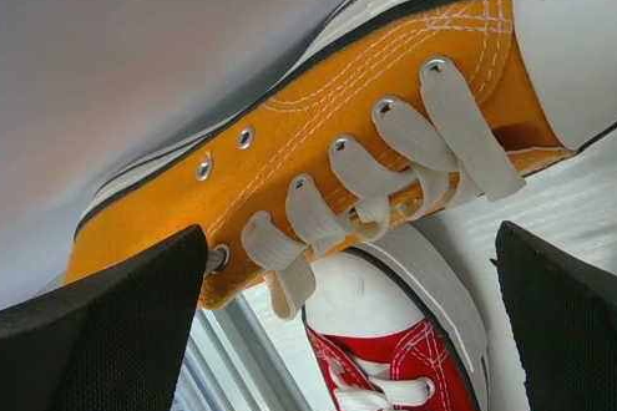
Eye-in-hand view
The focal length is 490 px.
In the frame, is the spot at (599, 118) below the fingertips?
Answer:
No
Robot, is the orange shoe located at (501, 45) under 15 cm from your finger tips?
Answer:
Yes
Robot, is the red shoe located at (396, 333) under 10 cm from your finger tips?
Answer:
Yes
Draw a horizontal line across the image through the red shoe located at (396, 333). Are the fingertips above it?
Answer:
Yes
